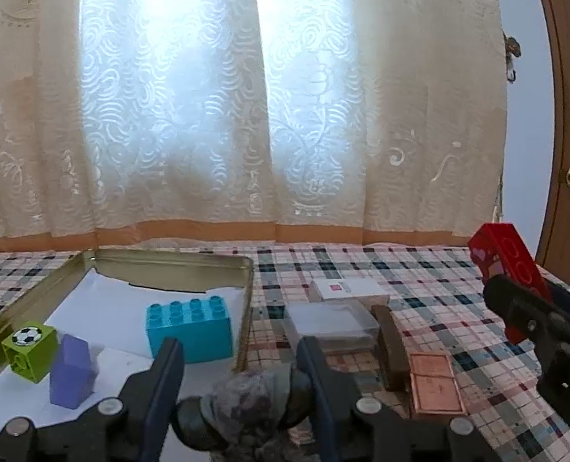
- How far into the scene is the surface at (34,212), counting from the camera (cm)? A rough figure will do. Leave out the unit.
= 41
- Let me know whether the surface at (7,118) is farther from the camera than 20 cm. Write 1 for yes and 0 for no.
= 1
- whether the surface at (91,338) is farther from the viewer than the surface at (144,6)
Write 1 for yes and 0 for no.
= 0
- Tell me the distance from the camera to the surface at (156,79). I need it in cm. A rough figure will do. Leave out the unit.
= 42
